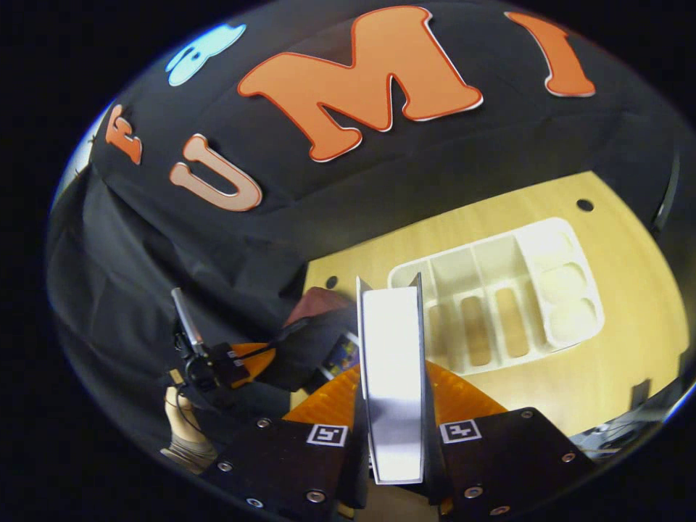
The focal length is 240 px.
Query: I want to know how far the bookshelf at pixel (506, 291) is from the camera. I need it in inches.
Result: 17.0 inches
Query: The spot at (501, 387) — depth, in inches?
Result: 13.2 inches
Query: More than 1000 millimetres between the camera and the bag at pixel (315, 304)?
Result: no
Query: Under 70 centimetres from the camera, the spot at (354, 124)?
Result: yes
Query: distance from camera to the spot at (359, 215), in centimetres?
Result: 61.4 centimetres
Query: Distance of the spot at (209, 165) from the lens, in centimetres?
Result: 44.4 centimetres
